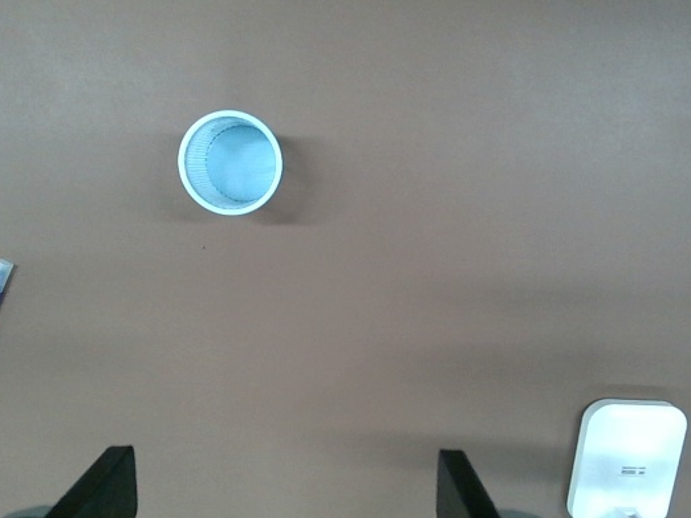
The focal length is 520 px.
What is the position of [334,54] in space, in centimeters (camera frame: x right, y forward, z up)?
(-1.1, 52.7, 20.7)

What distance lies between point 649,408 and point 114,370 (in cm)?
62.1

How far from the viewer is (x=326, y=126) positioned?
21.23 inches

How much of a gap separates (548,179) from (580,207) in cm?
4.8

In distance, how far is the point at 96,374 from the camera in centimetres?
57.7

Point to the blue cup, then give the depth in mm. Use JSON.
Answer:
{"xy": [228, 162], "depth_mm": 535}

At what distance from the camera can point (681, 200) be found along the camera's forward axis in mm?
572

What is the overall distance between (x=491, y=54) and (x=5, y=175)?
52.4cm

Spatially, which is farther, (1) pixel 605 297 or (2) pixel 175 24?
(1) pixel 605 297

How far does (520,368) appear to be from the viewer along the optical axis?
1.968 ft

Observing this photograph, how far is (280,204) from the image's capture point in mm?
552

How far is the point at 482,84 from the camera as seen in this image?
53.9cm

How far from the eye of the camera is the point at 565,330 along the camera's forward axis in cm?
59.4

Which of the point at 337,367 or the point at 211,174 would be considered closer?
the point at 211,174

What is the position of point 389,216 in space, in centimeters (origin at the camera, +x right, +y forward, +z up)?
(4.7, 56.0, 4.6)

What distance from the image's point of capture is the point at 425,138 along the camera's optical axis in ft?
1.793

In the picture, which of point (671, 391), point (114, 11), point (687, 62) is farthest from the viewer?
point (671, 391)

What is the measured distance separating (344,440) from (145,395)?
9.45 inches
